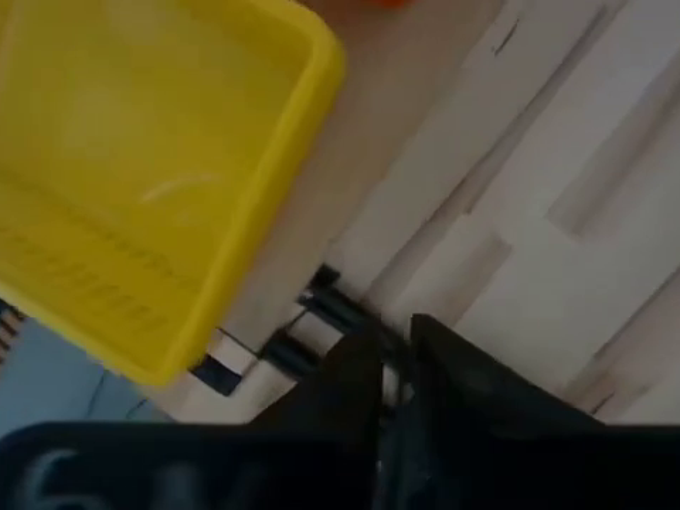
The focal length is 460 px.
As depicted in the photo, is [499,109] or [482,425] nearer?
[482,425]

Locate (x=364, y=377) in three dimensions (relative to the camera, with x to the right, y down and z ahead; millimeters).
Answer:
(4, 20, 73)

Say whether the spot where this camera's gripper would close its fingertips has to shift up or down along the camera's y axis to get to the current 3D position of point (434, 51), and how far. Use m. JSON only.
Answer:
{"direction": "up", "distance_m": 0.095}

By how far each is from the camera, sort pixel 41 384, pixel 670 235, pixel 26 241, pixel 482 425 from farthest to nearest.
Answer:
pixel 41 384, pixel 670 235, pixel 26 241, pixel 482 425

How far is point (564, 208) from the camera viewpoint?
12.01 inches

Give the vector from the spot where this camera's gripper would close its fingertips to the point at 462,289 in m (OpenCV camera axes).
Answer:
(0.074, 0.005, 0.223)

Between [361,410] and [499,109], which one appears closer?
[361,410]

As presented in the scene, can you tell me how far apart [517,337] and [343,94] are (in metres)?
0.235

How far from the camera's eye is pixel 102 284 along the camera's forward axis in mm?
161

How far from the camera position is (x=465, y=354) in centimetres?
8.3

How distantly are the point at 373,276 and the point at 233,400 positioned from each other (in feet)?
0.521

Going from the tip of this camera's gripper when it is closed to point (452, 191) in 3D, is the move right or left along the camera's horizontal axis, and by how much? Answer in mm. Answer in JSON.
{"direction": "right", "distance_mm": 64}

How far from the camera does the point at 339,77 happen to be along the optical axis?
118 millimetres

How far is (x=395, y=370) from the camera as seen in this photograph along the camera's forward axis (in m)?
0.340

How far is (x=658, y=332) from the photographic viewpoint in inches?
12.11

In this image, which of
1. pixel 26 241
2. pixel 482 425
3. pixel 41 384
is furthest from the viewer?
pixel 41 384

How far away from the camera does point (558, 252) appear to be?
1.022 ft

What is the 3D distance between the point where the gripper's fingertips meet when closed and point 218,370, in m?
0.094

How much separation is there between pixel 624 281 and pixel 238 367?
0.268 meters

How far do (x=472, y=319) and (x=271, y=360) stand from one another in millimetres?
155

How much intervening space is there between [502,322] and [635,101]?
17.0 cm

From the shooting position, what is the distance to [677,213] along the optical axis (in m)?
0.290

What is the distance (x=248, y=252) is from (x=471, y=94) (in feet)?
0.762

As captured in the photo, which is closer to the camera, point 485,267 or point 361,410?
point 361,410

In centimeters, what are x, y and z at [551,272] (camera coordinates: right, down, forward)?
(14.9, 1.2, 31.5)

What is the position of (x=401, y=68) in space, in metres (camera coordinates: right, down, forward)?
(0.023, -0.070, 0.170)

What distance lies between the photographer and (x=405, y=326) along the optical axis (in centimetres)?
34.6
